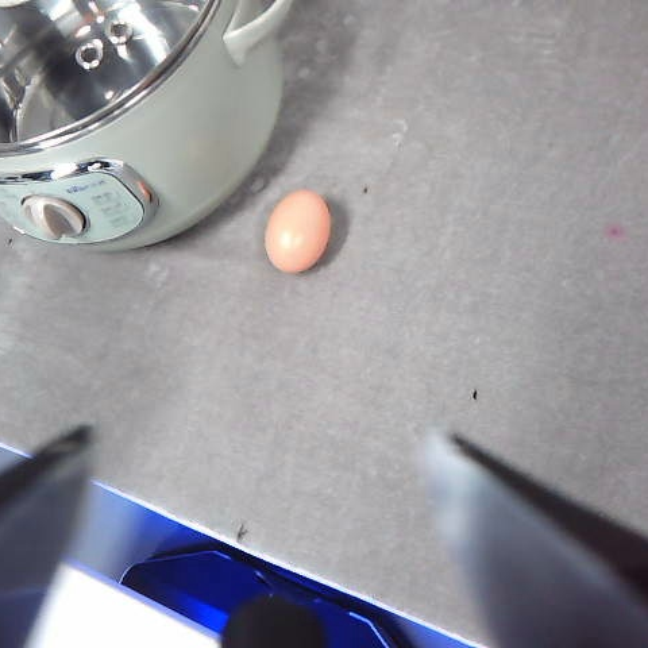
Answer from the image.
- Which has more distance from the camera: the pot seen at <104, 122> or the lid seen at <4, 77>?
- The lid
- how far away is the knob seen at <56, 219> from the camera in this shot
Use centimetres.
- 38.5 centimetres
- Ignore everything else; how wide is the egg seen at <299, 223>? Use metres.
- 0.042 metres
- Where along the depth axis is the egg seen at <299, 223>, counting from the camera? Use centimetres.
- 39.5 centimetres
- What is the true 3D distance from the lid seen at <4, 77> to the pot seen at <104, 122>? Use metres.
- 0.201 metres
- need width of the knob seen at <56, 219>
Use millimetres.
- 36 millimetres
